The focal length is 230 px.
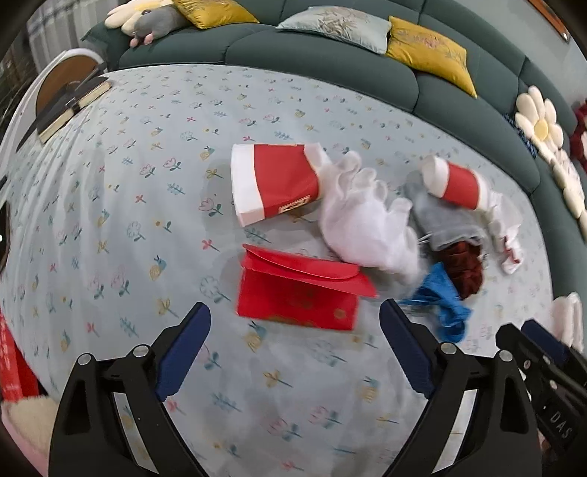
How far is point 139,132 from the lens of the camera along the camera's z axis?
0.24 metres

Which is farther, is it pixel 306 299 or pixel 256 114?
pixel 256 114

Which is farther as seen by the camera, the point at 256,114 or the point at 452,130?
the point at 452,130

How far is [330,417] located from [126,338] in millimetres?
166

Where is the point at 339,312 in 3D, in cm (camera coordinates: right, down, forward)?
(3.4, 5.5, 16.2)

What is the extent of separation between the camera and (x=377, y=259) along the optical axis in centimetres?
16.2

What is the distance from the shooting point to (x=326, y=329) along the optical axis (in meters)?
0.16

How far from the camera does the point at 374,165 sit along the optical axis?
249 mm

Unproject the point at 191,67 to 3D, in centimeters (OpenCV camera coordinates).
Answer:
(-20.9, -34.8, 33.8)

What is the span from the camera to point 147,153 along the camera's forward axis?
0.719 ft

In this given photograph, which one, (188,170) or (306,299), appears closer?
(306,299)

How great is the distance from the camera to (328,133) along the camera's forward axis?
0.26 meters

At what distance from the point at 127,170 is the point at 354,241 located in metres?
0.25

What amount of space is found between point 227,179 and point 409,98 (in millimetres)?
703

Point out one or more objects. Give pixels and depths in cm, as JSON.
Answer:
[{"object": "table", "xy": [106, 204], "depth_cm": 18.3}, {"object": "counter", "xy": [143, 226], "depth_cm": 17.8}, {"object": "red envelope", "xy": [298, 293], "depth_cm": 16.4}]

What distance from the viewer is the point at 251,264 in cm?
14.0

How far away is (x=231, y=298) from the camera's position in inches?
6.41

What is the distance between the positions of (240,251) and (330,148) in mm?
160
